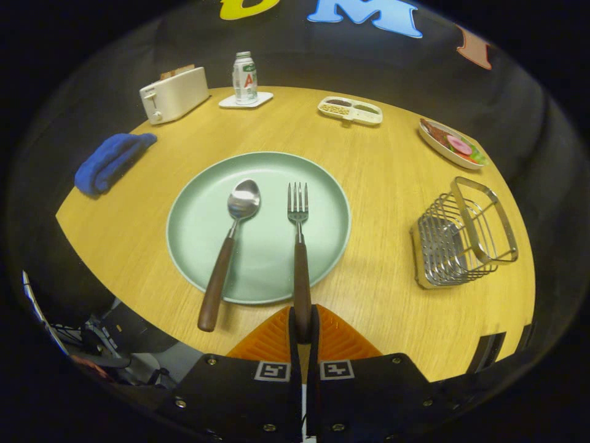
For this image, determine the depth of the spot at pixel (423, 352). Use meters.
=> It's 0.14 m away.
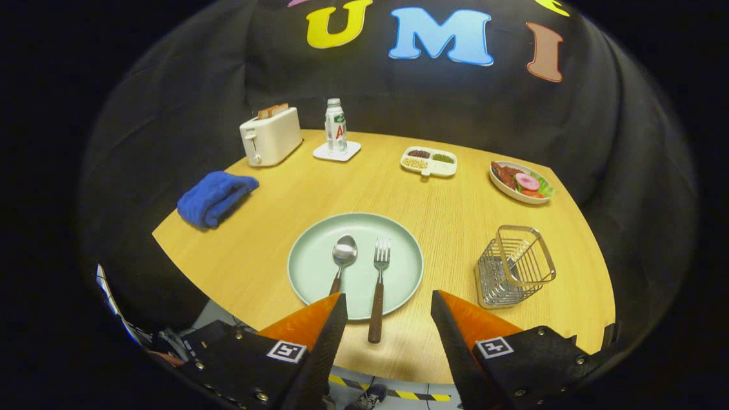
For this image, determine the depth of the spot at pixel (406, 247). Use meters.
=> It's 0.32 m away.
